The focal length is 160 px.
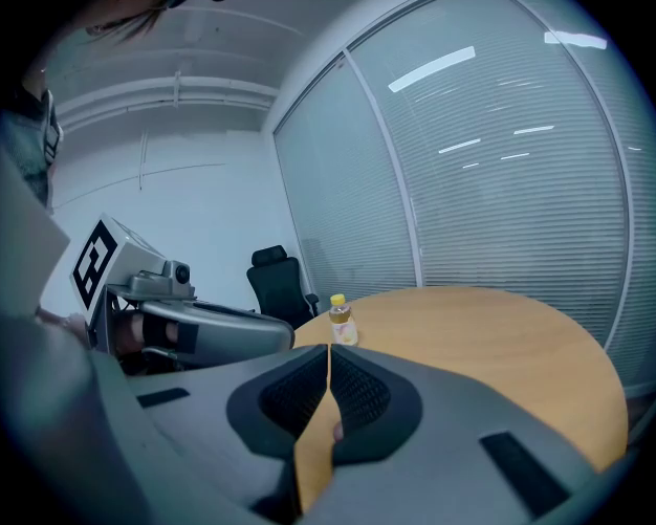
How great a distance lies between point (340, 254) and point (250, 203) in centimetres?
106.6

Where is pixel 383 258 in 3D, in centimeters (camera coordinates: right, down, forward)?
(32.9, -2.5, 91.7)

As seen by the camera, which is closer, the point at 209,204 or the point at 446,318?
the point at 446,318

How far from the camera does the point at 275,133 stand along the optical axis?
1.33 meters

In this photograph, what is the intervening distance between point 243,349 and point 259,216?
1.65 metres

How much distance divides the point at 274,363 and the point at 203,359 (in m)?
0.05

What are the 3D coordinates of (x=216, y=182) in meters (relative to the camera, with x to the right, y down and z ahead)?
(-1.099, -0.791, 1.283)

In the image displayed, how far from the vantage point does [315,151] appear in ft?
3.42

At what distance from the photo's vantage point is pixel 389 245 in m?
0.87

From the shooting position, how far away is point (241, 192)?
1418 millimetres

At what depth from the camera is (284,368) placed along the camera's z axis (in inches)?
2.64

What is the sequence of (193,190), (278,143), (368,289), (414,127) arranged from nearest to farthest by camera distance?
(414,127) → (368,289) → (193,190) → (278,143)

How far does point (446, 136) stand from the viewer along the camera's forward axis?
0.48 meters

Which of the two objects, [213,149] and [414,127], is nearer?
[414,127]

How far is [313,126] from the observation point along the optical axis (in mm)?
983

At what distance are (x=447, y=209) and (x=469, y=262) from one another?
0.863ft

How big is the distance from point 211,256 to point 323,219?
1.08 metres

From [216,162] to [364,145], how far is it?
147.0 centimetres

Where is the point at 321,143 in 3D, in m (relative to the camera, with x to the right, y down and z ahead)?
(-0.049, -0.860, 0.986)

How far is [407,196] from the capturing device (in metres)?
0.71

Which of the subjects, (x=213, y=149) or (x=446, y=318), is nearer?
(x=446, y=318)

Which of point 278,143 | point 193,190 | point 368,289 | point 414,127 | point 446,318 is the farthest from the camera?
point 278,143

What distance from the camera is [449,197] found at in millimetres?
577
